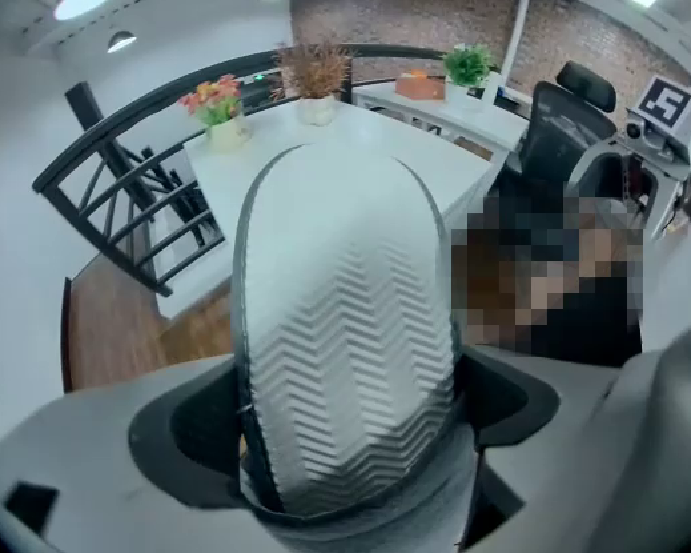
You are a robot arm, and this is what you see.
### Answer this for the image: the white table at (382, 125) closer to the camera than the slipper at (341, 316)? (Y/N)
N

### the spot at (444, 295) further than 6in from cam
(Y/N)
N

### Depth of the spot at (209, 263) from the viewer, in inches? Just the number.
47

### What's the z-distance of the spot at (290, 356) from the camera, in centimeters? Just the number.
7

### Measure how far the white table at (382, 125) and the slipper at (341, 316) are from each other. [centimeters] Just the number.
59

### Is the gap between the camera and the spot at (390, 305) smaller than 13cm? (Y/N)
Y

